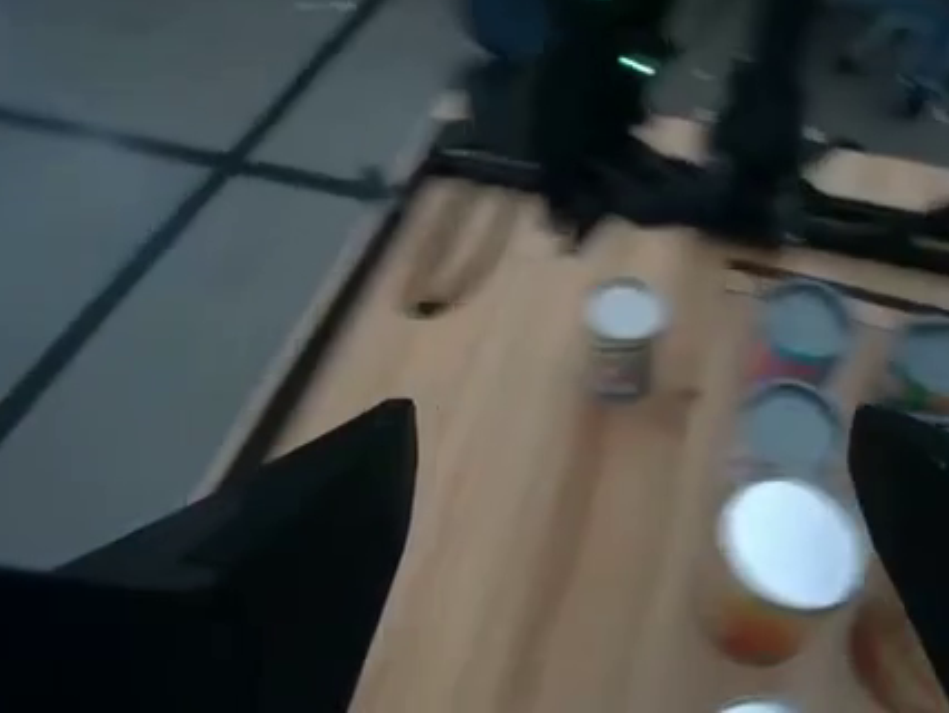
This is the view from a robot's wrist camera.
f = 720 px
**Question:** Move the can at pixel (x=627, y=313), not the camera: which way, horizontally, gets it centred in the image?
**Answer:** left

**Question:** Which is it in the photo: is the can at pixel (x=627, y=313) to the left or to the right of the lid at pixel (x=789, y=538)?
**Answer:** left

**Question:** Is the width of the can at pixel (x=627, y=313) under 9 centimeters? Answer yes or no.
**Answer:** Yes.

**Question:** in the photo, does the can at pixel (x=627, y=313) have to go down or up to get to the lid at pixel (x=789, y=538)?
**Answer:** down

**Question:** Toward the lid at pixel (x=789, y=538): does the can at pixel (x=627, y=313) go closer to the camera or farther from the camera?
**Answer:** closer

